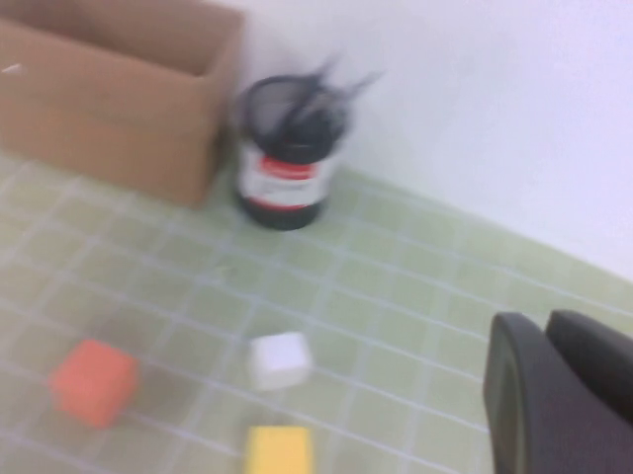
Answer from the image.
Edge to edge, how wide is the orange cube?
4.9 cm.
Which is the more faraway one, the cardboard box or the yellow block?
The cardboard box.
